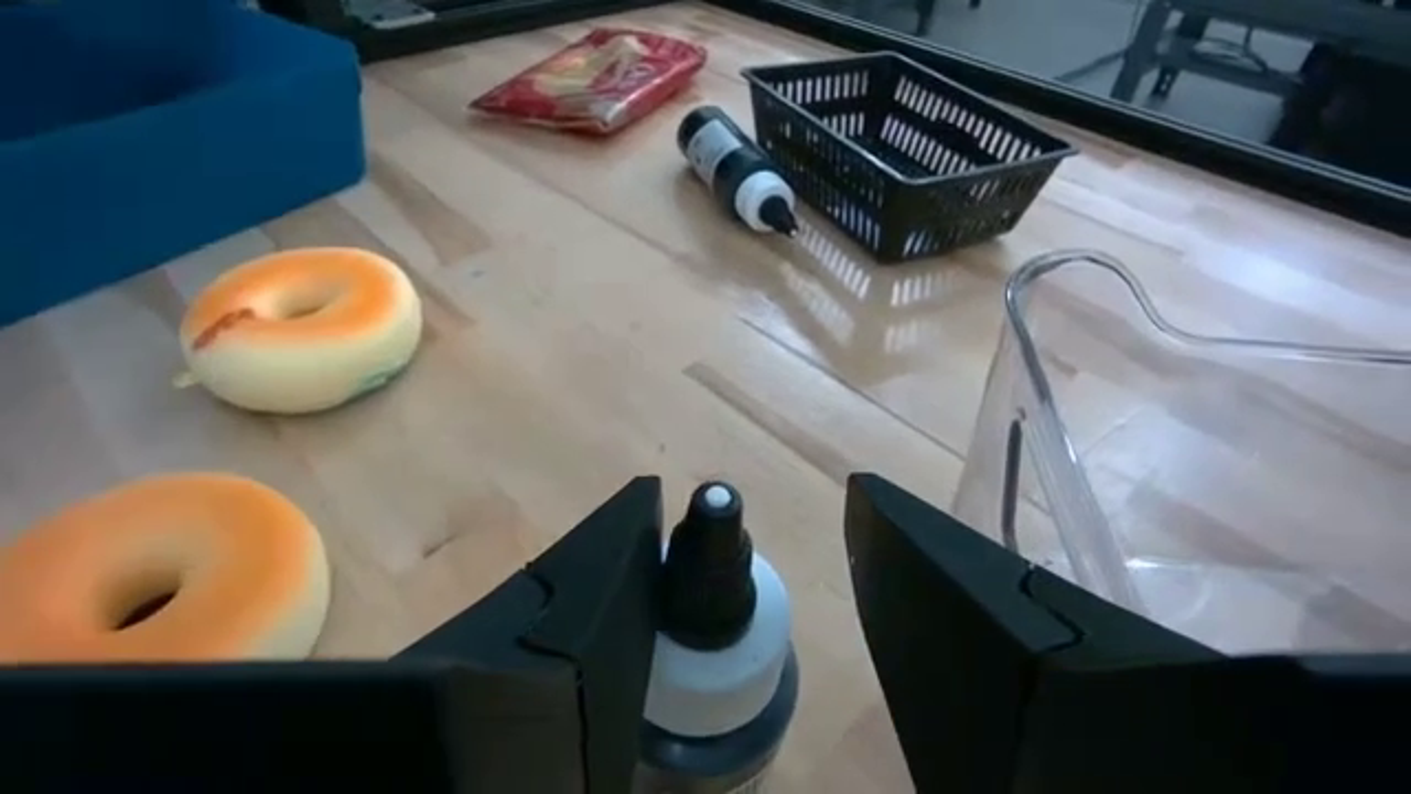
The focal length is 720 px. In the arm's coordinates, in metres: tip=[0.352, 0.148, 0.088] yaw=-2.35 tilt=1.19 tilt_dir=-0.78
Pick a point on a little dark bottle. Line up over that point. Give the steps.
Little dark bottle: at (711, 629)
Where the gripper would land: (748, 777)
Error right in the image ≈ -0.010 m
Error up in the image ≈ -0.017 m, after correcting for the viewing angle (in raw pixels, the point is above the landing spot)
Image right, in the arm's axes = (cos(yaw), sin(yaw)) = (cos(-2.35), sin(-2.35)) = (-0.703, -0.711)
Image up, in the arm's axes = (-sin(yaw), cos(yaw)) = (0.711, -0.703)
Move = error right × image right + error up × image up = -0.010 × (-0.703, -0.711) + (-0.017) × (0.711, -0.703) = (-0.005, 0.019) m
Goal = tip + move = (0.352, 0.148) + (-0.005, 0.019) = (0.347, 0.167) m
Length of the move = √((-0.005)² + 0.019²) = 0.01965 m
Lined up to begin with (within 0.02 m)? 0.01965 < 0.02, so yes
